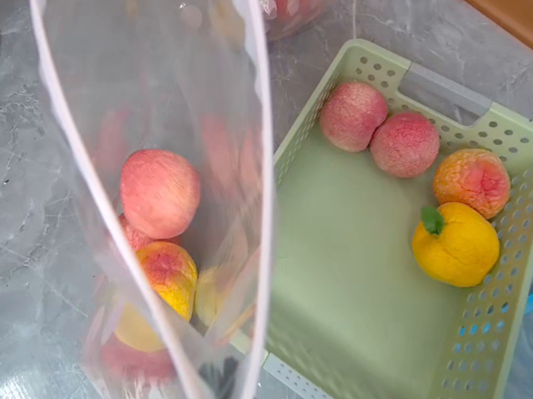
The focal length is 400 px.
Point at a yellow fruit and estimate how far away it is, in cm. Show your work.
Pixel: (456, 237)
Opposite edges: (441, 280), (470, 208)
Size in the image = sqrt((470 - 441)^2 + (280 - 208)^2) = 78 px
Real size: about 6.4 cm
Depth = focal length * real size / size in the image = 400 * 6.4 / 78 = 32.8 cm
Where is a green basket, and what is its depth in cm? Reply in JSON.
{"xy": [392, 347], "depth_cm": 35.6}
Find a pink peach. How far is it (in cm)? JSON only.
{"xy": [404, 143], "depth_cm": 38.6}
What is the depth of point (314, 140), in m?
0.446
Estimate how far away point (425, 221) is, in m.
0.362
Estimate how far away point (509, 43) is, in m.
0.519
